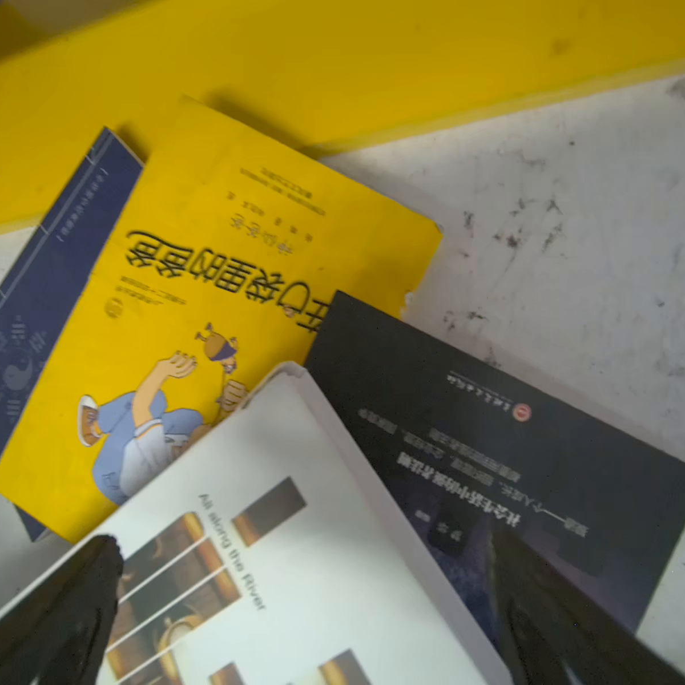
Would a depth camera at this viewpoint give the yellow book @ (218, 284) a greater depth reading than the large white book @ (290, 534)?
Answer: yes
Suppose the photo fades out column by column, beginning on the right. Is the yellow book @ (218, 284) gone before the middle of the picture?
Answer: no
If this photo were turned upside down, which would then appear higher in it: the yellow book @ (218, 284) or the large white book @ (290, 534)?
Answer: the large white book
